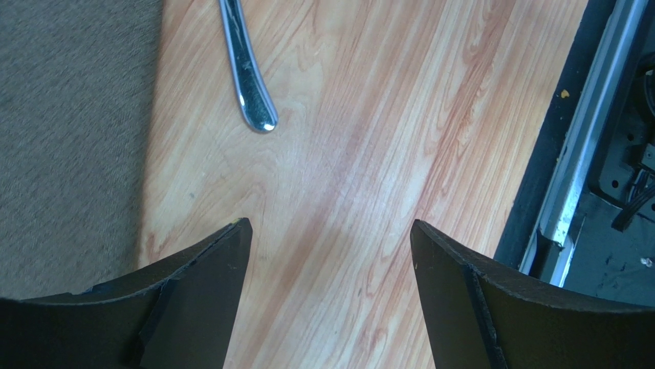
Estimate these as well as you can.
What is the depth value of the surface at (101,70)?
18.3 centimeters.
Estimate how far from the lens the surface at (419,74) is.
22.9 centimeters.
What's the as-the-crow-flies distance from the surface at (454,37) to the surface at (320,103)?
11.2 centimeters.
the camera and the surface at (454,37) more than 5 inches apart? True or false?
True.
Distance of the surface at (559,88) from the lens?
25.7 centimeters.
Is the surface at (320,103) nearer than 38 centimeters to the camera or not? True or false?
True.
